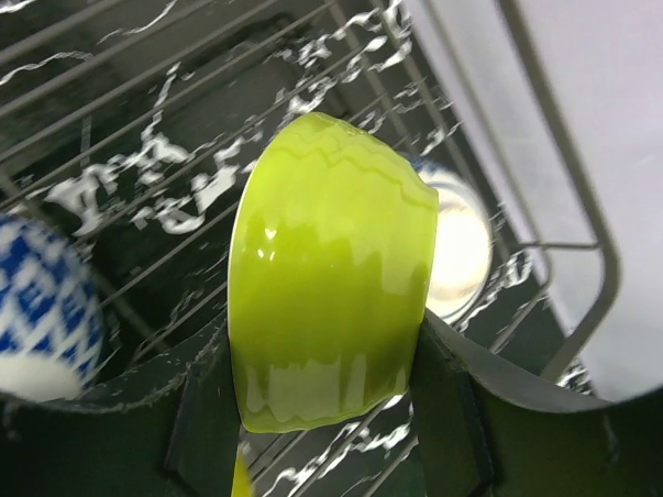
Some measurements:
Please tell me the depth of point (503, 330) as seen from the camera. ~35.7 cm
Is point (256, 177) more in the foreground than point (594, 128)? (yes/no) yes
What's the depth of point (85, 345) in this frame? ~15.3 cm
